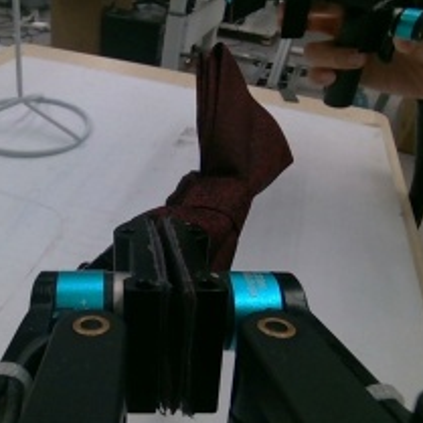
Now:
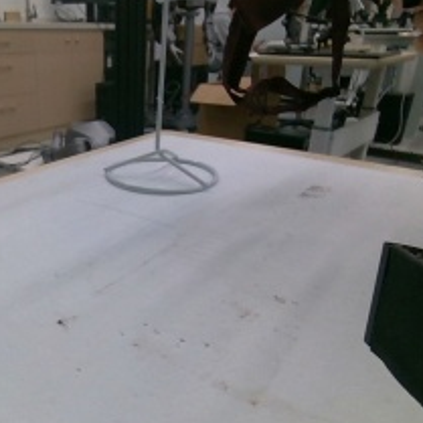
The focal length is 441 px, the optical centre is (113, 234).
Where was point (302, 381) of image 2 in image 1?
hidden
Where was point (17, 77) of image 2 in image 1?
out of view
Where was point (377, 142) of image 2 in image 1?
[225, 23]
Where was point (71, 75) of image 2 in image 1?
out of view
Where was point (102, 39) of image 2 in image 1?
out of view
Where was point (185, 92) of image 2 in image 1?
out of view
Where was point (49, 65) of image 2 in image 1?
out of view
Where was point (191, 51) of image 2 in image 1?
out of view
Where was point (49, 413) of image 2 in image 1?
out of view
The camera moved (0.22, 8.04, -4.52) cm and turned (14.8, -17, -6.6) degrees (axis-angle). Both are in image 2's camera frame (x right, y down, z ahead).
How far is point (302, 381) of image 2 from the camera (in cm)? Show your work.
Match in image 1: hidden, so can't triangulate
Depth: about 22.8 cm
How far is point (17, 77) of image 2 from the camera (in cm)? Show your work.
Match in image 1: out of view, so can't triangulate
Depth: about 298.5 cm
